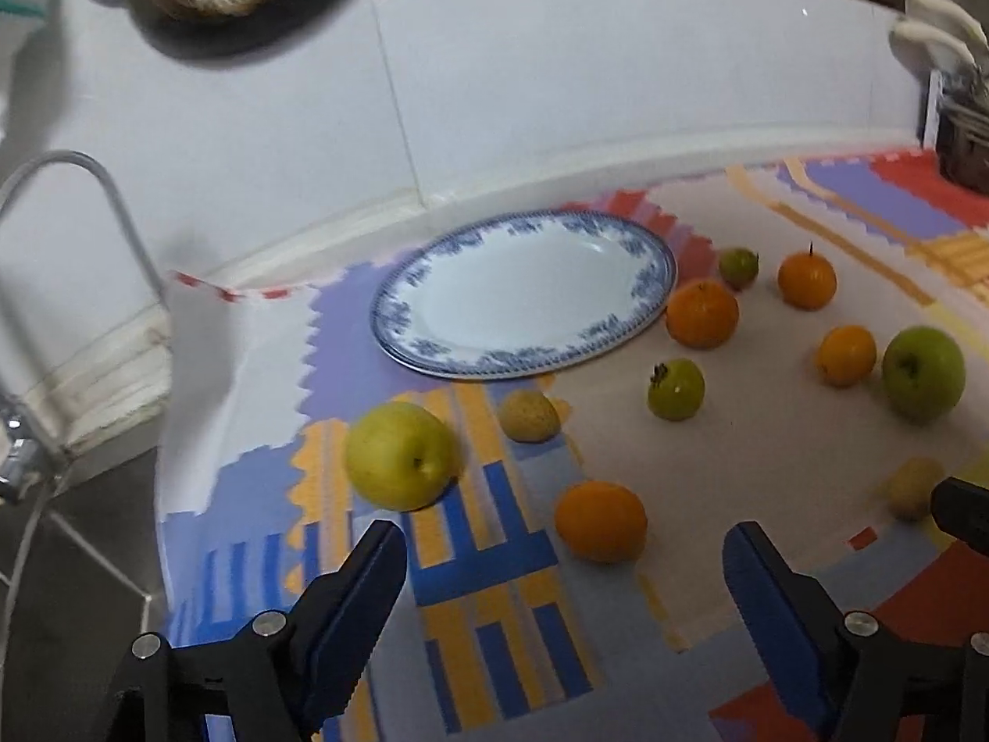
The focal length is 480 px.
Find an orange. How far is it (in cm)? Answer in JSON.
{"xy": [601, 519], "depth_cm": 16.8}
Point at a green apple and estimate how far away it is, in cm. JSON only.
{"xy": [922, 364], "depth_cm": 18.2}
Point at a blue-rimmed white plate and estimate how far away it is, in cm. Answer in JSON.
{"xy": [506, 297], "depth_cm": 32.8}
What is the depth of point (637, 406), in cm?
23.9
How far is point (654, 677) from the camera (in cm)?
14.4
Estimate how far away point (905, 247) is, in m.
0.335
